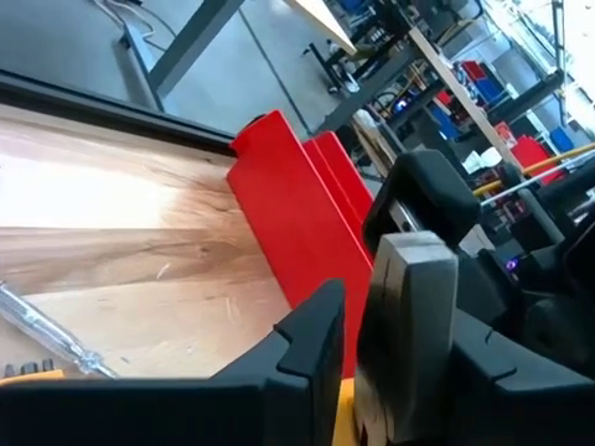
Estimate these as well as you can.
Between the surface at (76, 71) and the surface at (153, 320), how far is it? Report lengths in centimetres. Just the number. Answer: 166
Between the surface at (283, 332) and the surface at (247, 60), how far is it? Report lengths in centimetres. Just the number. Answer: 318
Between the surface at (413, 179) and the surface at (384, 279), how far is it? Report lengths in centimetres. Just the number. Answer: 10
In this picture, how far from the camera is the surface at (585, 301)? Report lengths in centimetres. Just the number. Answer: 13
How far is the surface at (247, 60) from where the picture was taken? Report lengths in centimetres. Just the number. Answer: 299
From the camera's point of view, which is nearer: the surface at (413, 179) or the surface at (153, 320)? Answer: surface at (413, 179)
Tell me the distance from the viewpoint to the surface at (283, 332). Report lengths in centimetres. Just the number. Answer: 7
